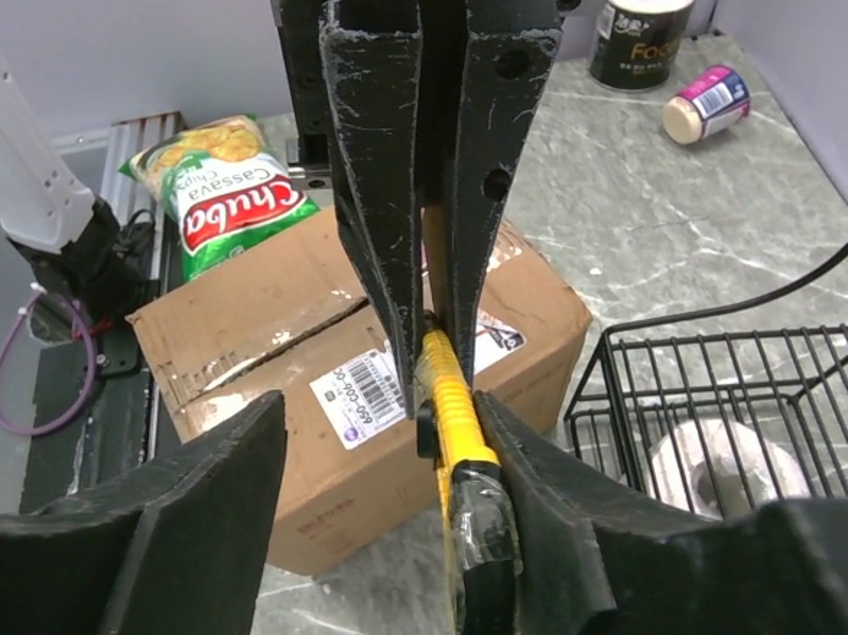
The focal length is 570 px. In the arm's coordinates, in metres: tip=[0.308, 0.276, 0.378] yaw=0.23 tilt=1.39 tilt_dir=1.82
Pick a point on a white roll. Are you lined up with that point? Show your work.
White roll: pixel (685, 466)
Going straight down, the gripper lands at: (438, 573)
Offset right in the picture ≈ 0.172 m
Offset up in the picture ≈ 0.051 m
Picture right, in the arm's axes = (cos(yaw), sin(yaw)) = (cos(0.23), sin(0.23)) = (0.974, 0.228)
Picture up, in the arm's axes = (-sin(yaw), cos(yaw)) = (-0.228, 0.974)
Move = offset right × picture right + offset up × picture up = 0.172 × (0.974, 0.228) + 0.051 × (-0.228, 0.974) = (0.156, 0.089) m
Target = tip + move = (0.308, 0.276) + (0.156, 0.089) = (0.464, 0.365) m
Length of the move = √(0.156² + 0.089²) = 0.180 m
Lined up (within 0.02 m)? 0.180 ≥ 0.02, so no
